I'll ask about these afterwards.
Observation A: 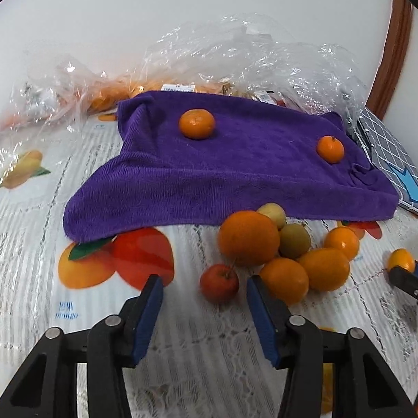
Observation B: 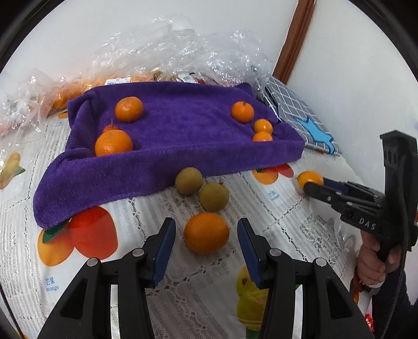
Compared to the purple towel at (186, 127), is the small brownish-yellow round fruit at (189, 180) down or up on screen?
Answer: Down
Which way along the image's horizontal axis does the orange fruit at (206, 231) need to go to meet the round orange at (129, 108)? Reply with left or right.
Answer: Left
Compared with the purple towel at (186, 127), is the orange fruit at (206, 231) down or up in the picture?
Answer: Down
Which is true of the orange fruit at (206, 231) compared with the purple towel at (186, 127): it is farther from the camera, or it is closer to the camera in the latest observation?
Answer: Closer
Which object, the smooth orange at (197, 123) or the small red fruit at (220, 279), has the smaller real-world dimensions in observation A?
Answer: The small red fruit
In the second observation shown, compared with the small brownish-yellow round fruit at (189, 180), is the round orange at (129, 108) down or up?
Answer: Up
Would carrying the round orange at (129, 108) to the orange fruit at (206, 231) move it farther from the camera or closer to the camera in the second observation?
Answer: Closer
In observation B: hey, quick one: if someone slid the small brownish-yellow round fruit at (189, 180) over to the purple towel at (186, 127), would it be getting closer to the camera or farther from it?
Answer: Farther
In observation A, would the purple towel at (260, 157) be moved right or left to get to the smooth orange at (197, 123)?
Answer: Left
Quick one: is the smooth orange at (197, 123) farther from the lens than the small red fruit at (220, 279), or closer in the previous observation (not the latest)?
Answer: Farther
